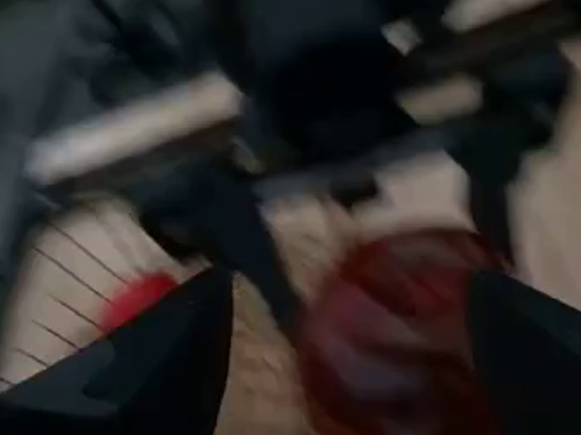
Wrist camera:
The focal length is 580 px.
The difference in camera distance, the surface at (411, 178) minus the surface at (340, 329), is 41.7 cm.
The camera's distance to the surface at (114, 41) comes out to 275.1 cm.
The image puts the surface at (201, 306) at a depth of 8.6 cm.
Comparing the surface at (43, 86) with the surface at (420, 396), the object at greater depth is the surface at (43, 86).
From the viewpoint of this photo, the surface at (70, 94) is 285.0 cm away.
